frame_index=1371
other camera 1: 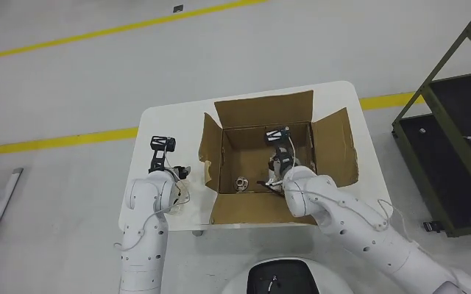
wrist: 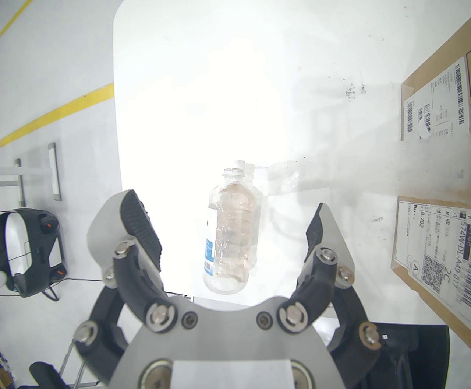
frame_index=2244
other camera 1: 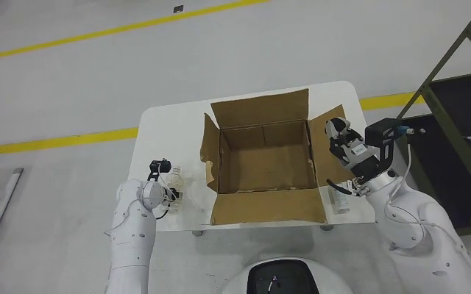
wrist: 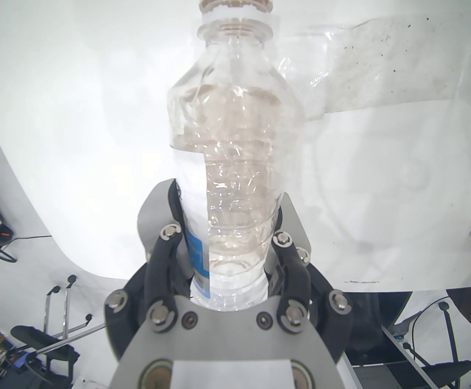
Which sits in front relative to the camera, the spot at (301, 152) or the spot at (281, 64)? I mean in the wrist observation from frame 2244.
Pretty sure it's the spot at (281, 64).
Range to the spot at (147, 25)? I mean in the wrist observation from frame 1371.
Depth: 30.1 centimeters.
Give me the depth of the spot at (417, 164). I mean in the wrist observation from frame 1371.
Somewhere near 20.0 centimeters.
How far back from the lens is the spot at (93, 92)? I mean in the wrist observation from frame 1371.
117.9 centimeters or so.
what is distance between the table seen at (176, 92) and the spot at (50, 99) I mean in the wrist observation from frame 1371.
Around 184.9 centimeters.
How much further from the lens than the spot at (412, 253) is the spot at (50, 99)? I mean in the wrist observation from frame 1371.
Looks like 116.1 centimeters.
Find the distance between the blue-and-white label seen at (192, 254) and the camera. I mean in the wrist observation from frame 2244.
9.3 centimeters or so.
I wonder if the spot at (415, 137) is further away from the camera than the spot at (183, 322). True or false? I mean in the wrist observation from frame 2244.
true
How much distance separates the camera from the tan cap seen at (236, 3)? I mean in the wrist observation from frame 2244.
Roughly 6.0 centimeters from the viewpoint.
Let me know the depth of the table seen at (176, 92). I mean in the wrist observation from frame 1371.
Somewhere near 29.4 centimeters.
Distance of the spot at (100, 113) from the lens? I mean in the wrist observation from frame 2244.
That's 12.4 centimeters.
